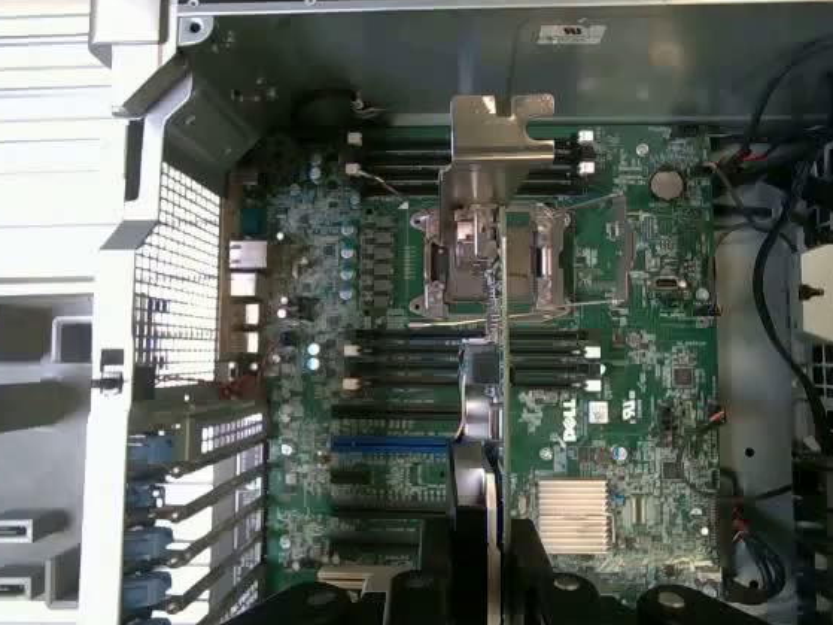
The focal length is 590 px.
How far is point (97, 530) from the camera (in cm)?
22.6
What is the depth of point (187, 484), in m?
0.27
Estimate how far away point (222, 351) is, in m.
0.35
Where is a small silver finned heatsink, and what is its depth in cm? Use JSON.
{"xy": [571, 516], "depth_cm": 35.6}
